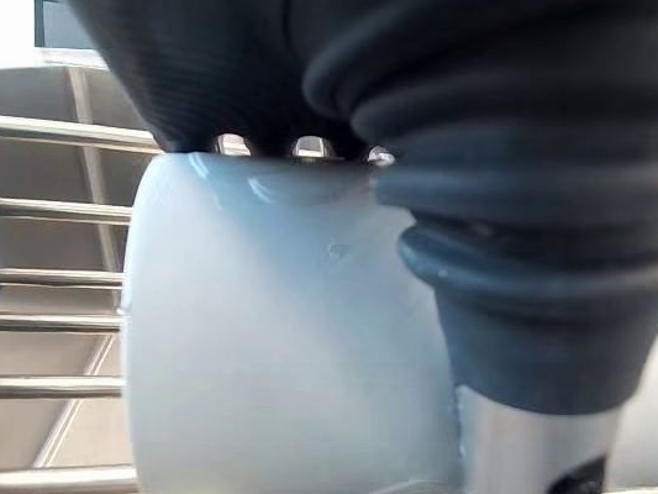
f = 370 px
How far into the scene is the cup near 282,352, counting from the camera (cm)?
About 7.1cm
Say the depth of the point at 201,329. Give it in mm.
About 71mm
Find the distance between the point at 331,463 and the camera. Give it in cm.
About 7.4cm
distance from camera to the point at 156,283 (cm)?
About 7.4cm
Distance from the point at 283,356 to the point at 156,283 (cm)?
About 2.9cm
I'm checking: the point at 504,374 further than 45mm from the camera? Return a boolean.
True
